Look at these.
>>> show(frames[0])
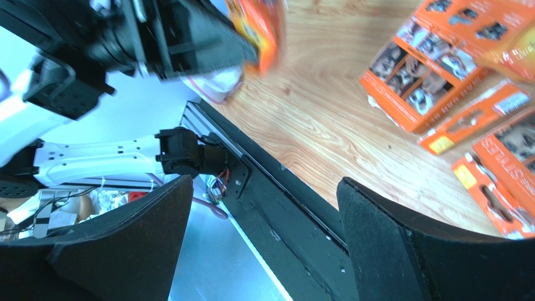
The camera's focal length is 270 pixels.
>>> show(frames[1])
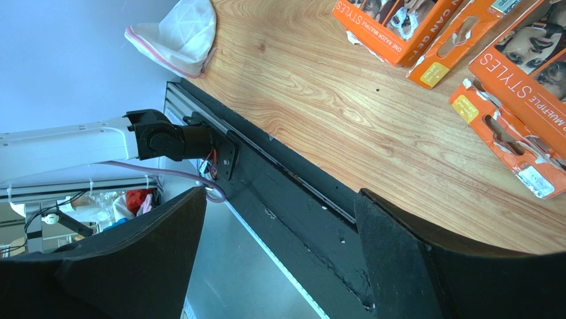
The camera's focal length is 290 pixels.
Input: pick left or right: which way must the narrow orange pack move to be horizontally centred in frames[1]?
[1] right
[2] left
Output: [2] left
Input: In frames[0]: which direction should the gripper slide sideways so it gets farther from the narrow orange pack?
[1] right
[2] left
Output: [2] left
